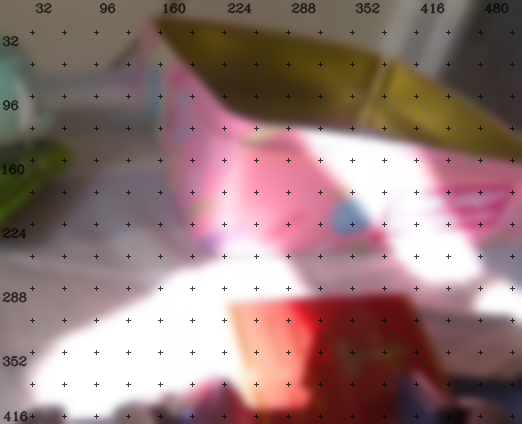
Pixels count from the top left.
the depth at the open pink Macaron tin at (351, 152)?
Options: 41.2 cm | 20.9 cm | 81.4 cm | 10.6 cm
20.9 cm
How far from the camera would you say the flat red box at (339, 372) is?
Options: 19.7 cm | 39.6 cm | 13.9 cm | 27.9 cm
13.9 cm
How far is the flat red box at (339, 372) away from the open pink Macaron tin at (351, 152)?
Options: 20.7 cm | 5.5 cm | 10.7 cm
10.7 cm
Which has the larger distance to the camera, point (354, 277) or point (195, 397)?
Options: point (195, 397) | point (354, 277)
point (354, 277)
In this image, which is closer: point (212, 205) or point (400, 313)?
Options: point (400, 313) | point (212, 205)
point (400, 313)
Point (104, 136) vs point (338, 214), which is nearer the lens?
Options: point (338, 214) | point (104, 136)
point (338, 214)
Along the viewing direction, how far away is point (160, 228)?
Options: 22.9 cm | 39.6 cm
22.9 cm
